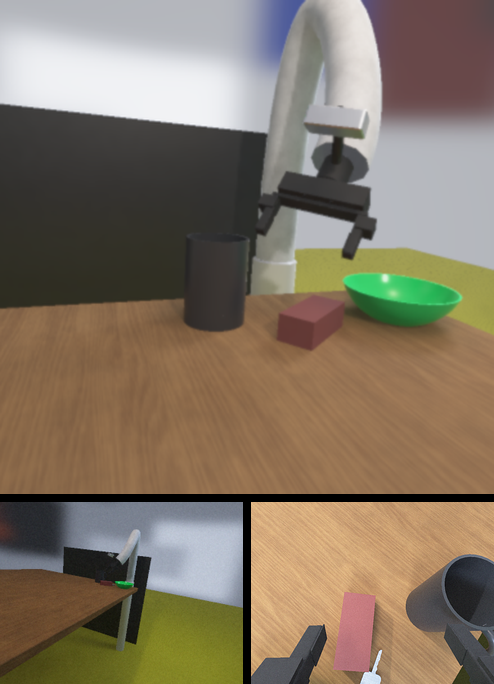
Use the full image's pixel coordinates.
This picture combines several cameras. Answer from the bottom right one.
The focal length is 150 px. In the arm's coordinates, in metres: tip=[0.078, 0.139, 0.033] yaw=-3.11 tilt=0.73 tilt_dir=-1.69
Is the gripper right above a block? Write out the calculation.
Block: pixel (355, 633)
Where the gripper would land if lowered vertically: (371, 632)
Gap right in the image ≈ -0.025 m
Gap up in the image ≈ 0.000 m
Image right, in the arm's axes = (cos(yaw), sin(yaw)) = (cos(-3.11), sin(-3.11)) = (-1.000, -0.032)
Image up, in the arm's axes = (-sin(yaw), cos(yaw)) = (0.032, -1.000)
Move = gap right * image right + gap up * image up = -0.025 * (-1.000, -0.032) + 0.000 * (0.032, -1.000) = (0.025, 0.001) m
Target = tip + move = (0.078, 0.139) + (0.025, 0.001) = (0.103, 0.140) m
Distance to move = sqrt(0.025^2 + 0.001^2) = 0.025 m
Lined up (within 0.02 m)? 0.025 >= 0.02, so no
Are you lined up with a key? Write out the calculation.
Key: pixel (372, 674)
Where the gripper would land if lowered vertically: (371, 632)
Gap right in the image ≈ -0.001 m
Gap up in the image ≈ -0.056 m
Image right, in the arm's axes = (cos(yaw), sin(yaw)) = (cos(-3.11), sin(-3.11)) = (-1.000, -0.032)
Image up, in the arm's axes = (-sin(yaw), cos(yaw)) = (0.032, -1.000)
Move = gap right * image right + gap up * image up = -0.001 * (-1.000, -0.032) + (-0.056) * (0.032, -1.000) = (-0.001, 0.056) m
Target = tip + move = (0.078, 0.139) + (-0.001, 0.056) = (0.077, 0.195) m
Distance to move = sqrt((-0.001)^2 + 0.056^2) = 0.056 m
Lined up (within 0.02 m)? 0.056 >= 0.02, so no
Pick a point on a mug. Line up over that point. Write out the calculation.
Mug: pixel (461, 594)
Where the gripper would land if lowered vertically: (371, 632)
Gap right in the image ≈ 0.126 m
Gap up in the image ≈ 0.051 m
Image right, in the arm's axes = (cos(yaw), sin(yaw)) = (cos(-3.11), sin(-3.11)) = (-1.000, -0.032)
Image up, in the arm's axes = (-sin(yaw), cos(yaw)) = (0.032, -1.000)
Move = gap right * image right + gap up * image up = 0.126 * (-1.000, -0.032) + 0.051 * (0.032, -1.000) = (-0.124, -0.055) m
Target = tip + move = (0.078, 0.139) + (-0.124, -0.055) = (-0.046, 0.084) m
Distance to move = sqrt((-0.124)^2 + (-0.055)^2) = 0.136 m
Lined up to begin with (within 0.02 m)? 0.136 >= 0.02, so no
